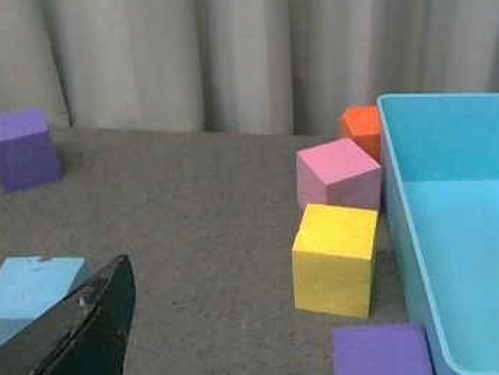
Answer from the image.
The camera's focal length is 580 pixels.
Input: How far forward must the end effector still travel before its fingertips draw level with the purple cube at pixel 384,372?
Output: about 0.151 m
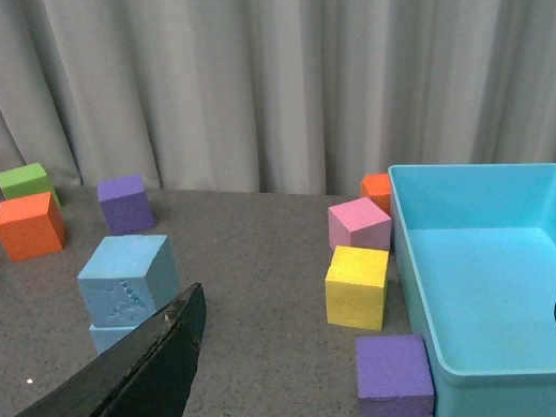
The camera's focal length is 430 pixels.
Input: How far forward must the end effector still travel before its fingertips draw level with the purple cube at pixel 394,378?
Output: about 0.143 m
